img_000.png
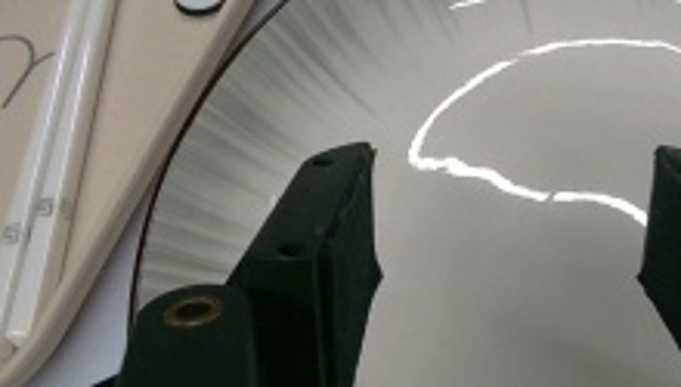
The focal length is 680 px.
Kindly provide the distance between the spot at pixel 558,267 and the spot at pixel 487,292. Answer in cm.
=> 1.7
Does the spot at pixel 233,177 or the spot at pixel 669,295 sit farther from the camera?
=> spot at pixel 233,177
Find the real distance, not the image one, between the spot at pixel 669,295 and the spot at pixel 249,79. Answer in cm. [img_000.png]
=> 10.5
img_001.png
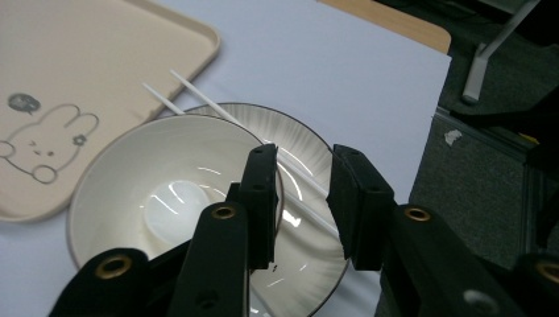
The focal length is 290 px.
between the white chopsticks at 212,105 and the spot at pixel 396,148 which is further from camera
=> spot at pixel 396,148
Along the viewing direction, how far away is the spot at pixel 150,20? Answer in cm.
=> 34.0
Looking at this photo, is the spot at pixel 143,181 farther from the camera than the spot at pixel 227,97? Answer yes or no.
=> No
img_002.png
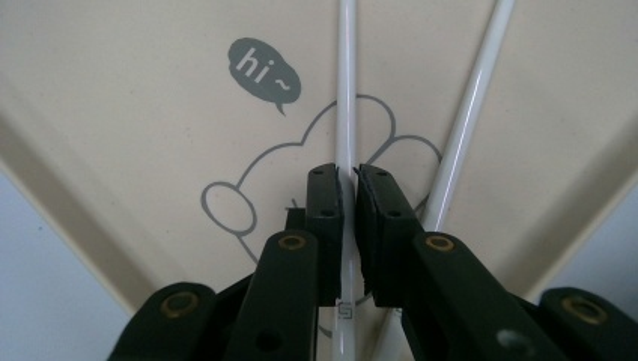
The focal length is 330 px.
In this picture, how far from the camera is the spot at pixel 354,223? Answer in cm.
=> 9.6
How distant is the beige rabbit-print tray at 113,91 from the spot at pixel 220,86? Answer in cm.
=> 4.0
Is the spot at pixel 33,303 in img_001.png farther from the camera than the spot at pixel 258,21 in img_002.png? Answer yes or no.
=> Yes
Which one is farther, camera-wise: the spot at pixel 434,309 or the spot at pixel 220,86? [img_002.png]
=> spot at pixel 220,86
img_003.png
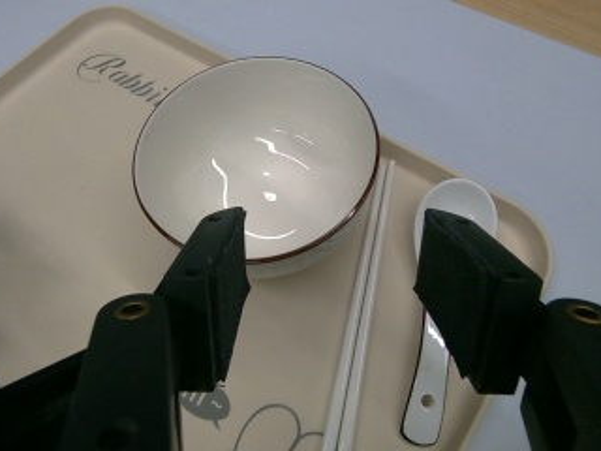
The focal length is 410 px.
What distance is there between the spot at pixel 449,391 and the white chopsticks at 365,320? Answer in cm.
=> 5.3
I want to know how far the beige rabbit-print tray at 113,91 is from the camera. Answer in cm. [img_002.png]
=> 12.1
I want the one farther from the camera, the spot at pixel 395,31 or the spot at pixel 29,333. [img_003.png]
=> spot at pixel 395,31
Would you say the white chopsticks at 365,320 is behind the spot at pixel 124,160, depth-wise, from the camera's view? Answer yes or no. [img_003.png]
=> No
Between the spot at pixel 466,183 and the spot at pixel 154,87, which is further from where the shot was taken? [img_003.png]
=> spot at pixel 154,87
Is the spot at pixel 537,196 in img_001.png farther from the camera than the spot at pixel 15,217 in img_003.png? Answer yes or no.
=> Yes
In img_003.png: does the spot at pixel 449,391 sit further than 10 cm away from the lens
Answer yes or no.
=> Yes
